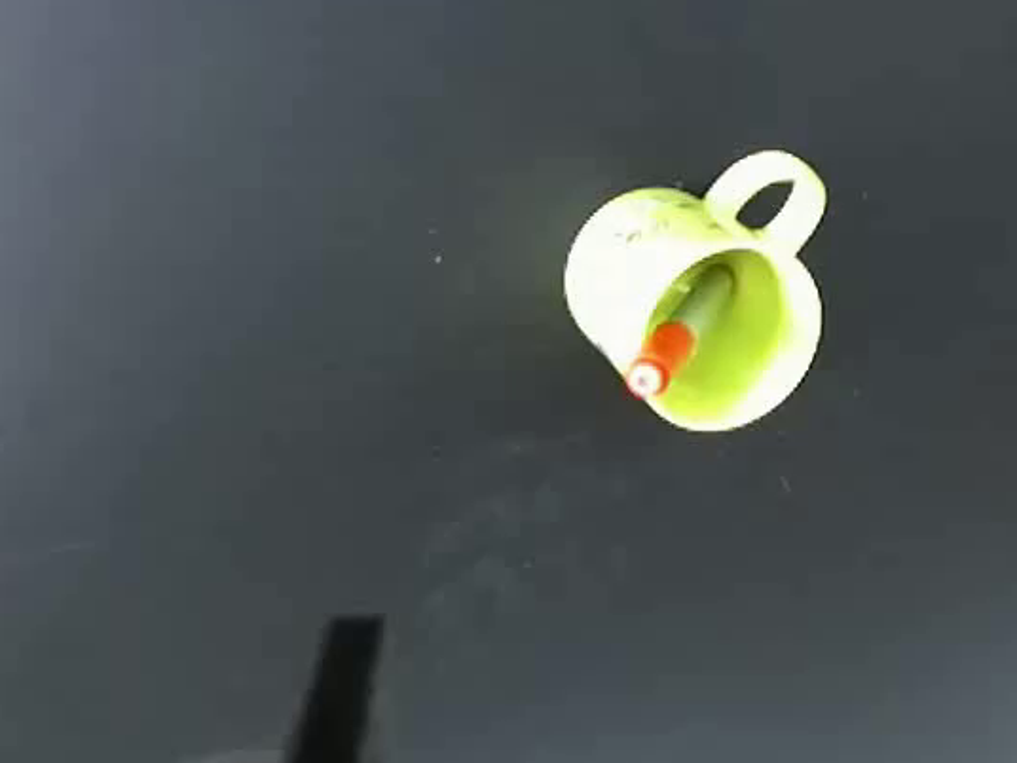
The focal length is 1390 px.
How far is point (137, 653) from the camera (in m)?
0.692
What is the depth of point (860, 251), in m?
0.709
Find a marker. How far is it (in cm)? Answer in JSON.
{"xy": [672, 353], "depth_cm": 57.3}
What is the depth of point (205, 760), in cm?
73.2
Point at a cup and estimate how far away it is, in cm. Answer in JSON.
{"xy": [628, 270], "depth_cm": 60.4}
